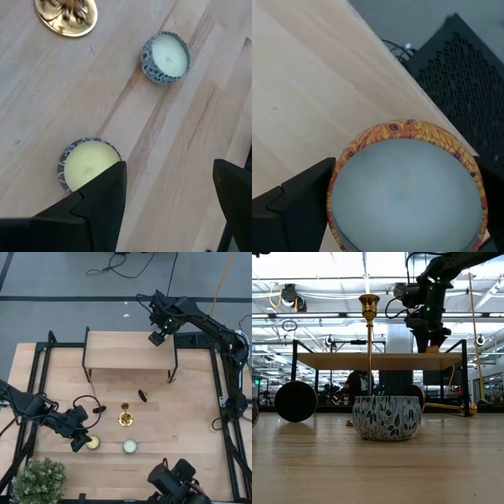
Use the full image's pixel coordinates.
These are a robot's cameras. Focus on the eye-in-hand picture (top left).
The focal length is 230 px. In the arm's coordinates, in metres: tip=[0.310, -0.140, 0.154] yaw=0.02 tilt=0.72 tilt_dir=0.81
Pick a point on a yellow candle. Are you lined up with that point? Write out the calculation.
Yellow candle: at (87, 164)
Spot straight below the gripper: (88, 164)
Offset right in the image ≈ 0.000 m
Offset up in the image ≈ 0.000 m
Image right, in the arm's axes = (cos(yaw), sin(yaw)) = (cos(0.02), sin(0.02)) = (1.000, 0.020)
Image up, in the arm's axes = (-sin(yaw), cos(yaw)) = (-0.020, 1.000)
Move = offset right · image right + offset up · image up = 0.000 · (1.000, 0.020) + 0.000 · (-0.020, 1.000) = (0.000, 0.000) m
Goal = tip + move = (0.310, -0.140) + (0.000, 0.000) = (0.310, -0.140) m
Length of the move = √(0.000² + 0.000²) = 0.000 m
Lined up (within 0.02 m)? 0.000 < 0.02, so yes
